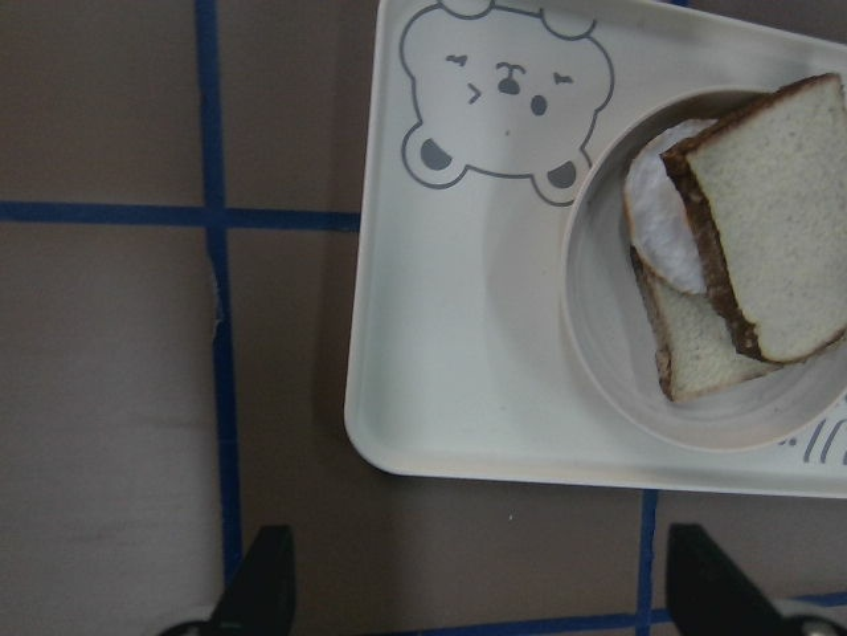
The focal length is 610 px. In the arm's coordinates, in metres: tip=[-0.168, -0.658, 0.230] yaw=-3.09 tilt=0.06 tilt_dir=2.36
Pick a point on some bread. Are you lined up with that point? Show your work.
Bread: at (760, 179)
Where the gripper would land: (435, 376)
Gap right in the picture ≈ 0.151 m
Gap up in the picture ≈ 0.102 m
Picture right, in the arm's axes = (cos(yaw), sin(yaw)) = (cos(-3.09), sin(-3.09)) = (-0.999, -0.052)
Picture up, in the arm's axes = (-sin(yaw), cos(yaw)) = (0.052, -0.999)
Move = gap right × picture right + gap up × picture up = 0.151 × (-0.999, -0.052) + 0.102 × (0.052, -0.999) = (-0.146, -0.110) m
Goal = tip + move = (-0.168, -0.658) + (-0.146, -0.110) = (-0.314, -0.768) m
Distance to move = √((-0.146)² + (-0.110)²) = 0.183 m
Lined up (within 0.02 m)? 0.183 ≥ 0.02, so no
